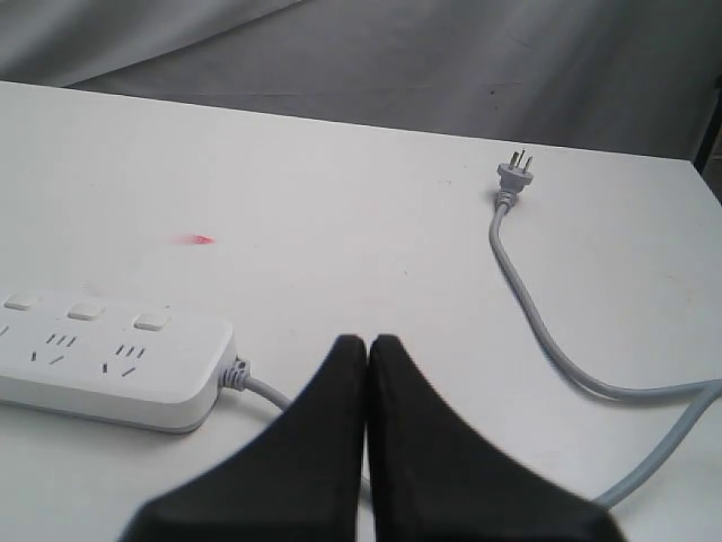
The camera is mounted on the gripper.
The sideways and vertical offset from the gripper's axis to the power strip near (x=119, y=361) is 0.129 m left and 0.089 m down.
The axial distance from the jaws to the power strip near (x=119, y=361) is 0.161 m.
